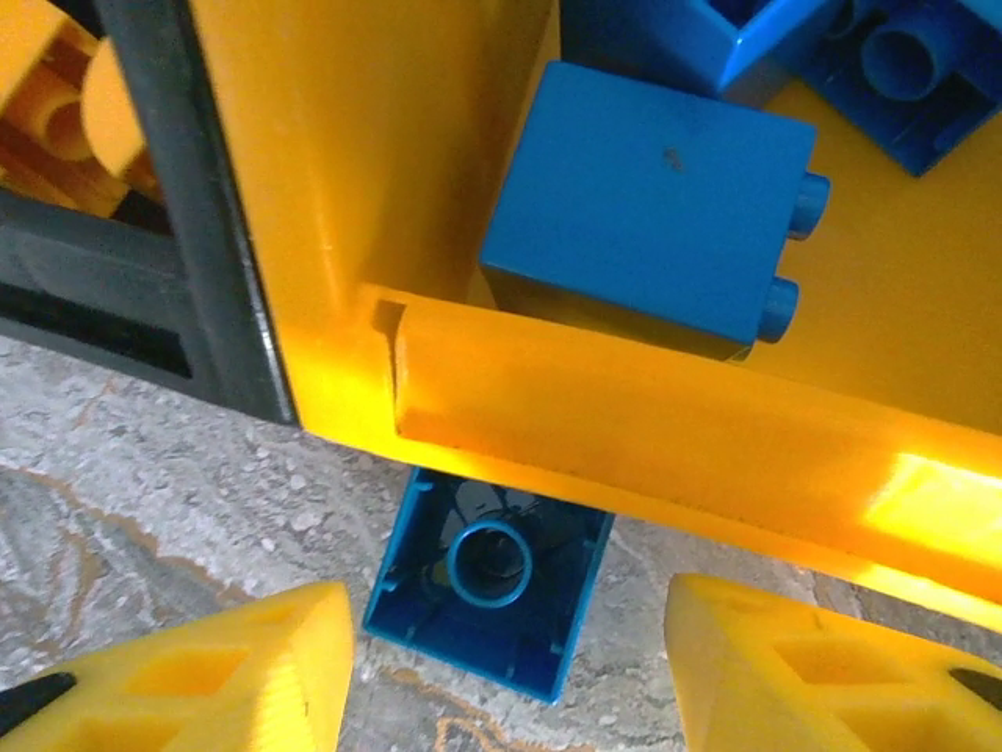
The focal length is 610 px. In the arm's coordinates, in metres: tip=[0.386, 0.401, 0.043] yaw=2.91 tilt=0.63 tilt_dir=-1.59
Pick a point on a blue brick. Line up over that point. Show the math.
Blue brick: pixel (487, 580)
Where the gripper would land: (510, 607)
Gap right in the image ≈ -0.004 m
Gap up in the image ≈ 0.004 m
Image right, in the arm's axes = (cos(yaw), sin(yaw)) = (cos(2.91), sin(2.91)) = (-0.973, 0.230)
Image up, in the arm's axes = (-sin(yaw), cos(yaw)) = (-0.230, -0.973)
Move = gap right × image right + gap up × image up = -0.004 × (-0.973, 0.230) + 0.004 × (-0.230, -0.973) = (0.003, -0.005) m
Target = tip + move = (0.386, 0.401) + (0.003, -0.005) = (0.389, 0.396) m
Distance to move = √(0.003² + (-0.005)²) = 0.006 m
Already lined up (within 0.02 m)? 0.006 < 0.02, so yes
